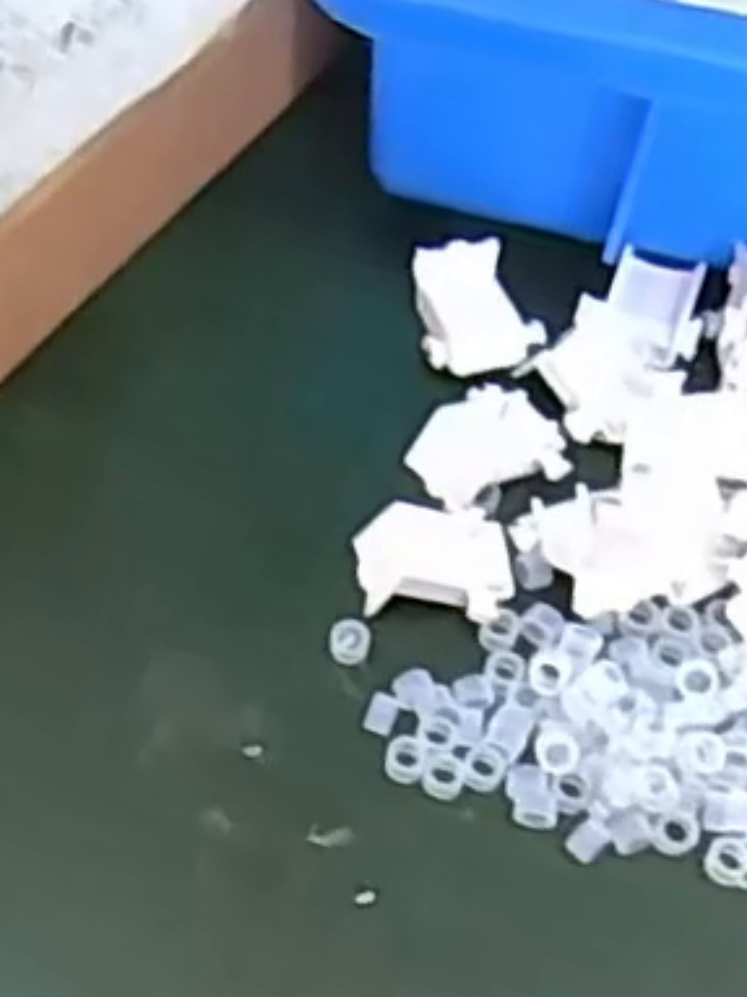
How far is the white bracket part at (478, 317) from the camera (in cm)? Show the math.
Edges: (479, 240), (478, 377)
Physical size: about 3.5 cm
Size in pixels = sqrt((479 - 478)^2 + (377 - 240)^2) = 137 px
Focal length: about 1490 px
Distance from the camera = focal length * physical size / size in pixels = 1490 * 3.5 / 137 = 38.1 cm
